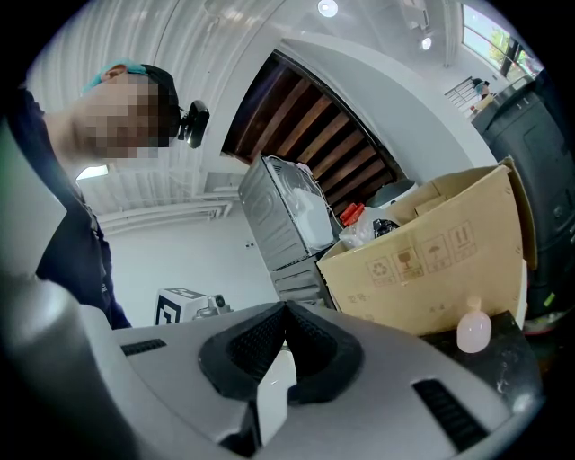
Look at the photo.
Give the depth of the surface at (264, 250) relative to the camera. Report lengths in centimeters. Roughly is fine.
around 106 centimeters
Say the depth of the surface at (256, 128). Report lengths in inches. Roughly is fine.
around 51 inches
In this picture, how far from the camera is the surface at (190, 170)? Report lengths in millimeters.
around 1546 millimeters
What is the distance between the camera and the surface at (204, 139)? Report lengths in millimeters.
around 1109 millimeters
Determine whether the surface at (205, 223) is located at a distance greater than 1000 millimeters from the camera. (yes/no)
yes
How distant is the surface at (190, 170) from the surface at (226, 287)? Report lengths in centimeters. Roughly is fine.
around 190 centimeters
